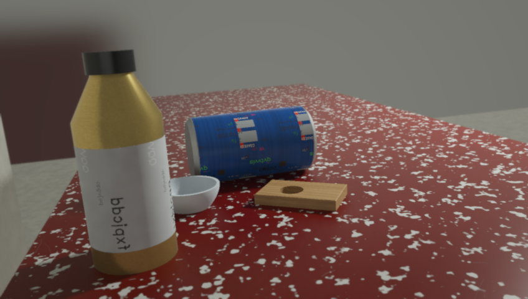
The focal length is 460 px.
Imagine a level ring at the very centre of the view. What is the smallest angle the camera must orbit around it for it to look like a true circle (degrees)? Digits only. 76
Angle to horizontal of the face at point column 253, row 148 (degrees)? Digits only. 84
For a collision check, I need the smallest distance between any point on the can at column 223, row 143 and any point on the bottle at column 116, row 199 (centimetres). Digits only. 9.4
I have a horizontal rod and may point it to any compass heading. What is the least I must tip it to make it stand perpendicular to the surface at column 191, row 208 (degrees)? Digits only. 34
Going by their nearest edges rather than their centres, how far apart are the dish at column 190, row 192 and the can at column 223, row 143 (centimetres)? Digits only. 0.8
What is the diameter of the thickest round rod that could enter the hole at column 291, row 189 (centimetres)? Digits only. 2.1
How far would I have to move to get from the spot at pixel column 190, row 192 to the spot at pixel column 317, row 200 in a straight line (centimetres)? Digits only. 11.8
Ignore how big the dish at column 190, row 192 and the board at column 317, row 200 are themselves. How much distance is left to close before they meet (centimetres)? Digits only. 3.0
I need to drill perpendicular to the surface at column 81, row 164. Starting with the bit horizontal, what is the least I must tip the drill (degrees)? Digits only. 1
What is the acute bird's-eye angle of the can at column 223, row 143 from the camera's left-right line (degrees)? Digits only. 16
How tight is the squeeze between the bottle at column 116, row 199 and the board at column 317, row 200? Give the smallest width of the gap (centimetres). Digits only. 8.6
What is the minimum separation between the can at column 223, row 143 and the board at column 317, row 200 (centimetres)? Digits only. 2.2
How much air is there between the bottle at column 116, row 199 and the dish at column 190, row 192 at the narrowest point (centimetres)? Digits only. 3.5
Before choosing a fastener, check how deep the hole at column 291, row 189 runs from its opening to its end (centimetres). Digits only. 0.6
